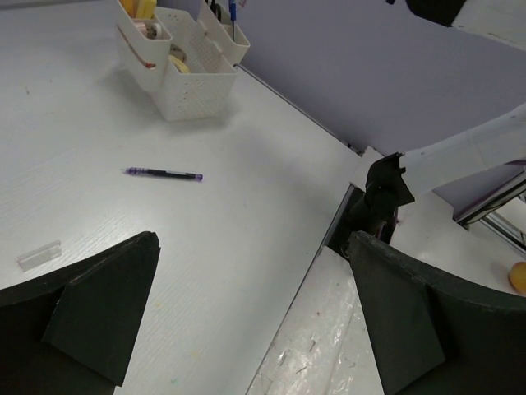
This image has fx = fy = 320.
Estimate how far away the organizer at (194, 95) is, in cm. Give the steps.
Actual size ≈ 20.6 cm
Edge pixels: (122, 60), (240, 60)
Size in pixels = 240 - 122 = 118 px
Depth = focal length * actual size / size in pixels = 320 * 20.6 / 118 = 55.9 cm
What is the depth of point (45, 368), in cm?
7.6
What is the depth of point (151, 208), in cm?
45.3
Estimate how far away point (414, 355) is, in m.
0.086
